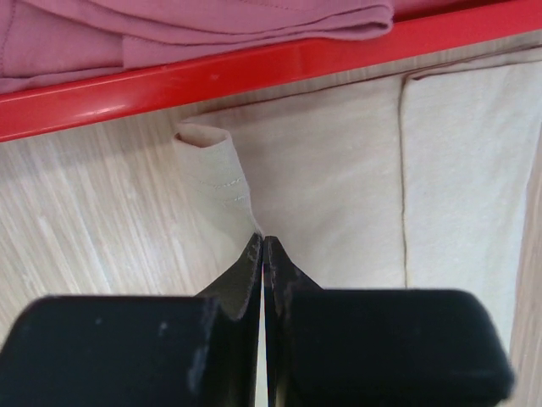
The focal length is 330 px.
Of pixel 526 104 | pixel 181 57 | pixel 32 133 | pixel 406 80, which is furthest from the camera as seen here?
pixel 526 104

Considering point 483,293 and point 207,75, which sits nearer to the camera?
point 207,75

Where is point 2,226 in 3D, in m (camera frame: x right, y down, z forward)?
(-0.149, 0.012, 0.182)

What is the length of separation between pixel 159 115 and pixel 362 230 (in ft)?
0.52

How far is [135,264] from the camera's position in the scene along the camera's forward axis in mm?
209

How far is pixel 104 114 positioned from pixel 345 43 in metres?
0.09

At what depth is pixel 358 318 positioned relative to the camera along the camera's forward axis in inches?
1.31

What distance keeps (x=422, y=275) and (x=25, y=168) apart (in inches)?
11.31

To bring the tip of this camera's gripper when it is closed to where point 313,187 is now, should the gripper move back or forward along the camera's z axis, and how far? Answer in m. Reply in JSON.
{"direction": "forward", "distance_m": 0.076}

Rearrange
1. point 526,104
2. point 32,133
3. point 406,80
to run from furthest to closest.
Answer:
point 526,104, point 406,80, point 32,133

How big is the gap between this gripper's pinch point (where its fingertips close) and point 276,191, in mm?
75

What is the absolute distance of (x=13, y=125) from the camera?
0.342ft

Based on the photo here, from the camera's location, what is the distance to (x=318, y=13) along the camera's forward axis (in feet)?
0.42

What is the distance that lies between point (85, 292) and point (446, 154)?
0.27 meters

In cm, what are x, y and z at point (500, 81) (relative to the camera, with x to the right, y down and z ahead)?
(16.3, -8.8, 23.5)

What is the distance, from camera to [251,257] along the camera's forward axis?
0.12 m

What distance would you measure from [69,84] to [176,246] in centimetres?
12.5

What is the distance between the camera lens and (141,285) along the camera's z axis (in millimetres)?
214

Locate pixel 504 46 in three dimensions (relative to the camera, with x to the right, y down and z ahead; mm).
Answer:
(165, -113, 233)

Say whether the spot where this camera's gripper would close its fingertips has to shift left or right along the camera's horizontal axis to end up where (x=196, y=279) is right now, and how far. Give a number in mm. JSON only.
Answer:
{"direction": "left", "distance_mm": 47}

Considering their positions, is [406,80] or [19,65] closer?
[19,65]

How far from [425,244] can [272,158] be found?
0.15 m

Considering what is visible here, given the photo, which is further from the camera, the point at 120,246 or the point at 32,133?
the point at 120,246

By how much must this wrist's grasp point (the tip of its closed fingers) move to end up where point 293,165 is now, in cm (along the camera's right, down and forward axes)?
(1.7, -4.4, 6.7)

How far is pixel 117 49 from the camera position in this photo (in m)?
0.15

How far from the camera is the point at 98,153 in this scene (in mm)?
184

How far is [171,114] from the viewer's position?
18.8cm
